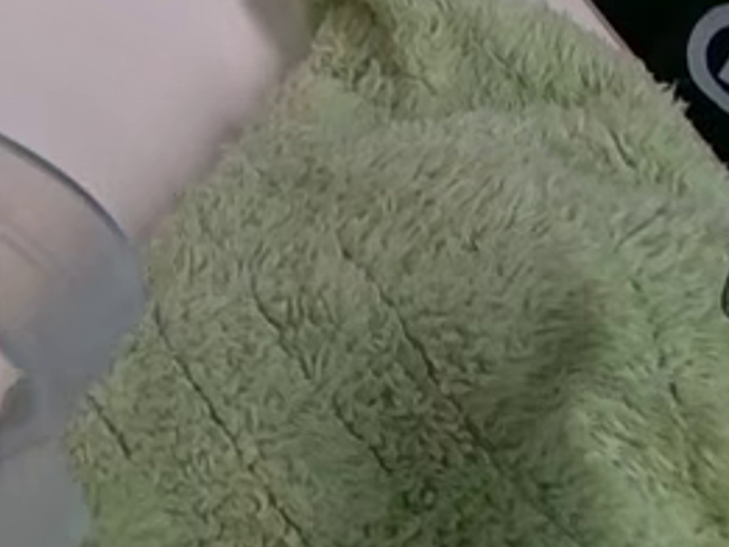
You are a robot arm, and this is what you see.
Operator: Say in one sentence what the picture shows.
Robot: The picture shows a close-up of a fluffy green cloth lying on a pale surface, with a clear curved object at the left and a black object at the top right.
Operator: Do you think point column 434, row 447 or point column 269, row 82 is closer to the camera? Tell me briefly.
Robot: Point column 434, row 447, it seems.
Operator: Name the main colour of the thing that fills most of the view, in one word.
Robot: Green
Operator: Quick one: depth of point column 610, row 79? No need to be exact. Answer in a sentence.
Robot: I'd say 6 inches.
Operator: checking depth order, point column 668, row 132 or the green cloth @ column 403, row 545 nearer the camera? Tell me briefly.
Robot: Looks like the green cloth @ column 403, row 545.
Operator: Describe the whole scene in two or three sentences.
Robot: A fluffy green cloth fills most of the view, with several crease lines running across its pile. At the left edge is part of a clear, curved object over a pale surface. In the top right corner is part of a black object with a light ring-shaped mark on it.
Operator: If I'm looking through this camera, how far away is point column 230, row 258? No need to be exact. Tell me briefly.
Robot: About 5 inches from the camera.
